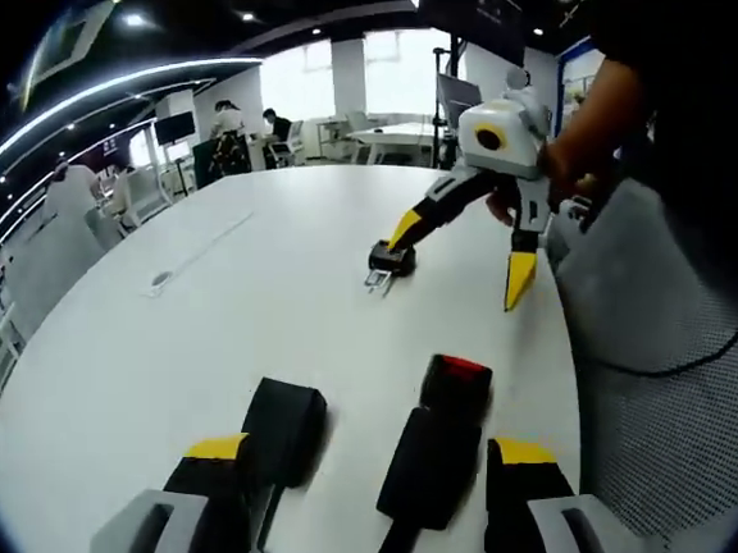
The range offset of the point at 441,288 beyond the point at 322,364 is 2.9 inches.
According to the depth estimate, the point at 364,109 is 156.0 inches from the camera.
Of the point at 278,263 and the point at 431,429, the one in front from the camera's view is the point at 431,429.
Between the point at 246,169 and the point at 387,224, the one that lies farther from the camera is the point at 246,169.
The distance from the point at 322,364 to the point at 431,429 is 4.6 inches.
